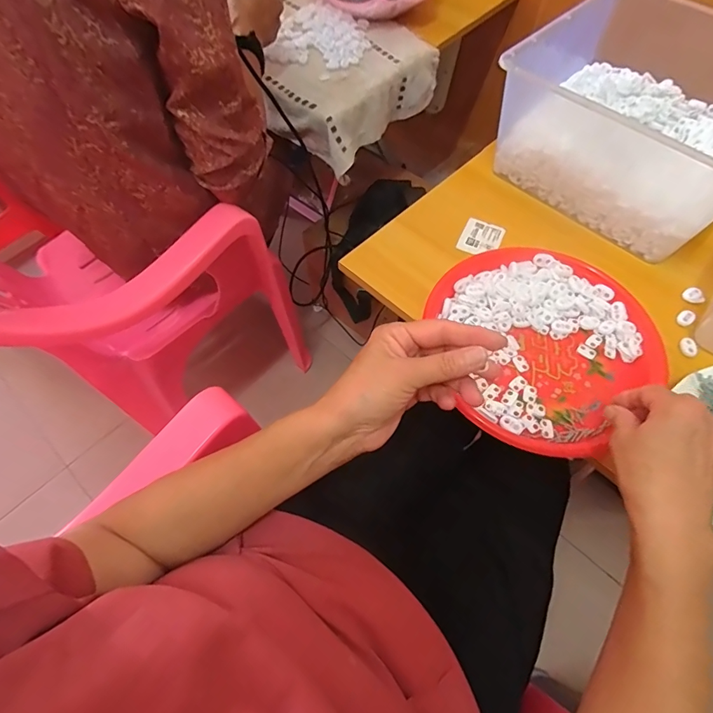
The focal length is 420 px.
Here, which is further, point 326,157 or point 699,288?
point 326,157

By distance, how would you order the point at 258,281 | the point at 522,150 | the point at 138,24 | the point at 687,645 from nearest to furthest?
the point at 687,645, the point at 138,24, the point at 522,150, the point at 258,281

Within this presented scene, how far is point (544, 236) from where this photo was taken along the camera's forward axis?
54.7cm

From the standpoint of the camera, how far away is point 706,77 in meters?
0.667

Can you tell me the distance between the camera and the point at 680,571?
0.879 feet

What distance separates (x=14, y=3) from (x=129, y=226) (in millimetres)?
236

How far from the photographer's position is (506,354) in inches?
17.70

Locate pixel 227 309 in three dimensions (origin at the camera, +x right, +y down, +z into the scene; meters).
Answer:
(-0.215, -0.078, 0.706)

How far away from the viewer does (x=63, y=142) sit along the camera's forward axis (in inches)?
16.82

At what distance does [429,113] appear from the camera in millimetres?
1092

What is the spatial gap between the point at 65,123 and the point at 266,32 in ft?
1.121

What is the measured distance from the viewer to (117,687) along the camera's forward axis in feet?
0.662

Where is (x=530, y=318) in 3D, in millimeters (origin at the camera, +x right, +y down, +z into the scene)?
(191, -42, 464)

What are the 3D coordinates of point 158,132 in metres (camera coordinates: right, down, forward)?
(-0.212, -0.240, 0.452)

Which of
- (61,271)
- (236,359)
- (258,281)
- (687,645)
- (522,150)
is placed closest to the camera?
(687,645)

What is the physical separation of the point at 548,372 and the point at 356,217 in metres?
0.576

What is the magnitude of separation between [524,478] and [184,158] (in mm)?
533

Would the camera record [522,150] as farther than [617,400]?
Yes

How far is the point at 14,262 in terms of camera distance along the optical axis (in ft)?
3.644

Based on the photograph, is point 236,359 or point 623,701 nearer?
point 623,701

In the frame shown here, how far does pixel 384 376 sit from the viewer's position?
290 mm

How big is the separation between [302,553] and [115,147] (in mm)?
435

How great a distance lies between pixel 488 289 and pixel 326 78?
47.1 centimetres
